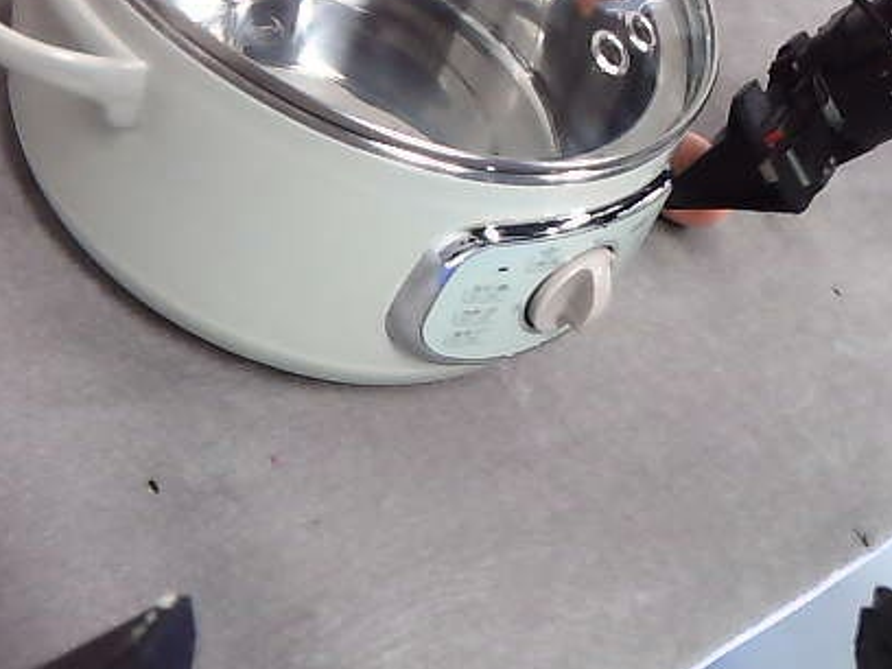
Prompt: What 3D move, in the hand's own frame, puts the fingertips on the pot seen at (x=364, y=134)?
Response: 47 mm left / 51 mm up / 175 mm forward

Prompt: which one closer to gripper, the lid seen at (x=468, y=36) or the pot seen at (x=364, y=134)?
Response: pot

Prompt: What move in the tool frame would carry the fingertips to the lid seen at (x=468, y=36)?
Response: 29 mm left / 79 mm up / 376 mm forward

